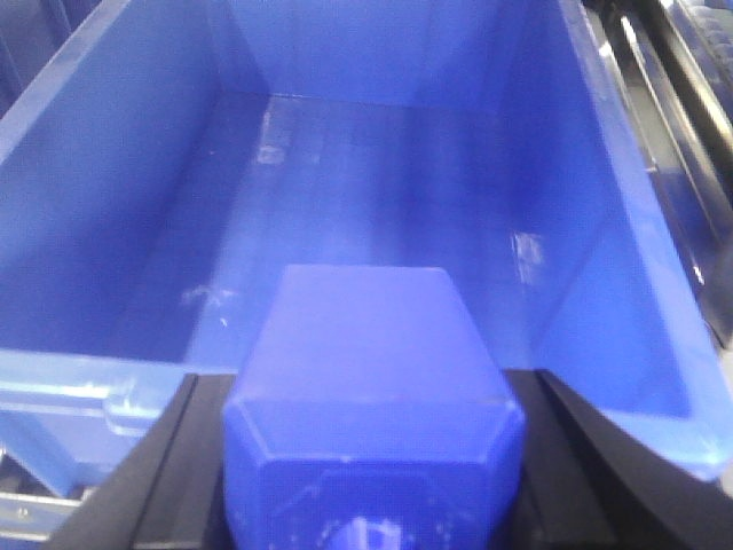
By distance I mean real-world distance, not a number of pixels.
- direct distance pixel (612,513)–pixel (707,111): 29 inches
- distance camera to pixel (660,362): 10 inches
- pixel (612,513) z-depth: 3 inches
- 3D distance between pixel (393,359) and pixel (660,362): 8 inches
